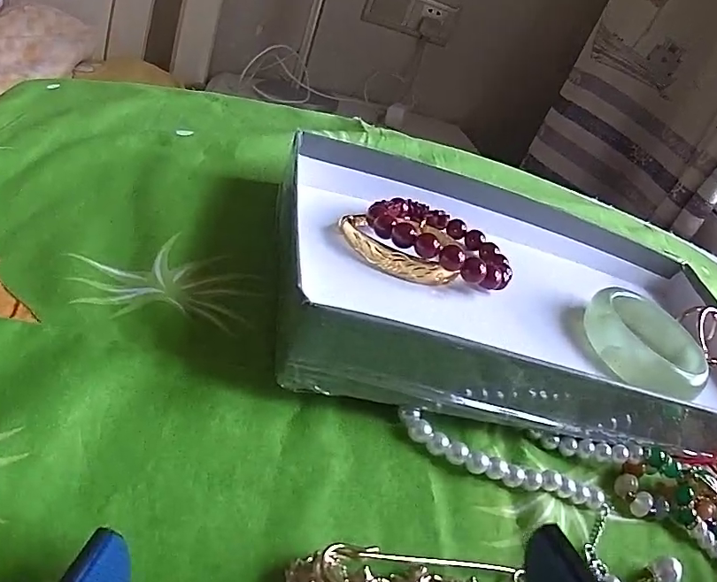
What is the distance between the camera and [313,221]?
26.3 centimetres

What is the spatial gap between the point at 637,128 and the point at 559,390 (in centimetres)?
79.7

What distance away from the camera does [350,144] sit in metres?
0.301

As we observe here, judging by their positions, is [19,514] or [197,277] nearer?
[19,514]

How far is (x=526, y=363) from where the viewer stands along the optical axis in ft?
0.550

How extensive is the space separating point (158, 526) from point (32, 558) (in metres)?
0.036

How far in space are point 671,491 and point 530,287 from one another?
13.5cm

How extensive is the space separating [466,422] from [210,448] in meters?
0.093

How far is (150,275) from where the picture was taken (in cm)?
20.5

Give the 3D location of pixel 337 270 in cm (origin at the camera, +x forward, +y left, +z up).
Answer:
(23.7, 0.9, 0.9)

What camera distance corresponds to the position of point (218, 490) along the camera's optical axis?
0.461 ft

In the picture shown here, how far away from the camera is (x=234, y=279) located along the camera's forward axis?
0.718 ft

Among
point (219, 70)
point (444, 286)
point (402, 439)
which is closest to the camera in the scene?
point (402, 439)

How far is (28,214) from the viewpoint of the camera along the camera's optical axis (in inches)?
8.52

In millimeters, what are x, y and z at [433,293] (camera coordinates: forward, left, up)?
(246, -34, -1)

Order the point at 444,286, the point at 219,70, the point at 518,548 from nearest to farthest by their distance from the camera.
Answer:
the point at 518,548
the point at 444,286
the point at 219,70

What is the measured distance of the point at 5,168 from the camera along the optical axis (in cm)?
24.4

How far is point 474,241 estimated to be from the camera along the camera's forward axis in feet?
0.972

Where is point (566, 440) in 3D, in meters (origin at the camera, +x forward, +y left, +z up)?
(0.195, -0.081, -0.055)

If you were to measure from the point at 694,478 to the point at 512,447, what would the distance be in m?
0.082

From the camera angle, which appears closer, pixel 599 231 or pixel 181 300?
pixel 181 300

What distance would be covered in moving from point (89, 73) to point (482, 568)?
0.947 meters

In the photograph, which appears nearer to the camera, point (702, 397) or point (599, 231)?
point (702, 397)
